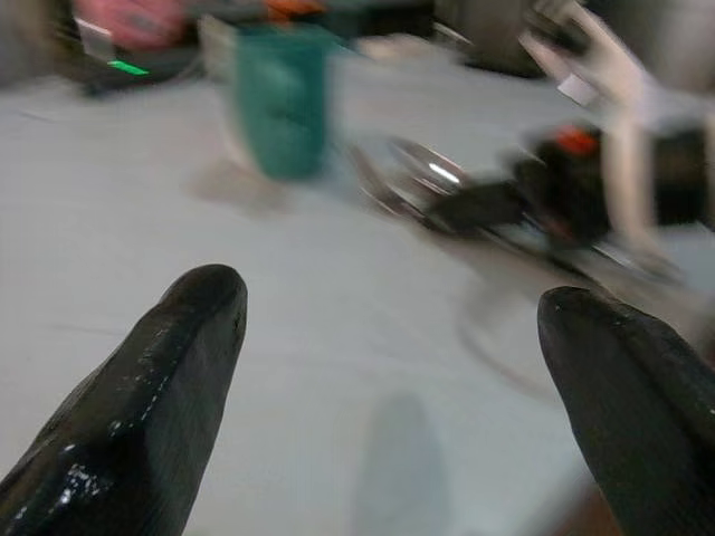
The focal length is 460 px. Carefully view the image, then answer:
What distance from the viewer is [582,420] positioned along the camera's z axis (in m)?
0.08

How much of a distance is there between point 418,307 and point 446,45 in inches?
29.42

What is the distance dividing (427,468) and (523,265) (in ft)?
0.45

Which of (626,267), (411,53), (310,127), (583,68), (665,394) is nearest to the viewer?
(665,394)

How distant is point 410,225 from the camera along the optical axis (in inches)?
11.19

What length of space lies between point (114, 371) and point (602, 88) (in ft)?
0.70

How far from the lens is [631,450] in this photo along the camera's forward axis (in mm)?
68

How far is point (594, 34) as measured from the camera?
0.625 feet

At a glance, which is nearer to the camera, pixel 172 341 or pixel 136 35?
pixel 172 341

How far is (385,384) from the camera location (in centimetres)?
18.3

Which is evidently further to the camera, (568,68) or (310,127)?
(310,127)

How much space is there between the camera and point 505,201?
0.766 ft

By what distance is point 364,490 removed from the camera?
14.6 centimetres

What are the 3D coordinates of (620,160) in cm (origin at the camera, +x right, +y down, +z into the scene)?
(10.9, -4.5, 18.9)

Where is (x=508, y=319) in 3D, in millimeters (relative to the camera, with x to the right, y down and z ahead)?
(69, 24, 213)

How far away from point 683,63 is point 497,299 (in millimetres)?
891

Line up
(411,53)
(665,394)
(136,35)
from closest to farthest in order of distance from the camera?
(665,394) → (136,35) → (411,53)

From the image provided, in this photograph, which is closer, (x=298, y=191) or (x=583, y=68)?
(x=583, y=68)

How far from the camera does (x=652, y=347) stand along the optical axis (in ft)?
0.23

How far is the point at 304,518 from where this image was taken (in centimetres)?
13.8

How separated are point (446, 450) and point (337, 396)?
4.5cm

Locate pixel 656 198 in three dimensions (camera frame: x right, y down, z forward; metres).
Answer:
(0.124, -0.029, 0.190)

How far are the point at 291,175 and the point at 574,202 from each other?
187 mm
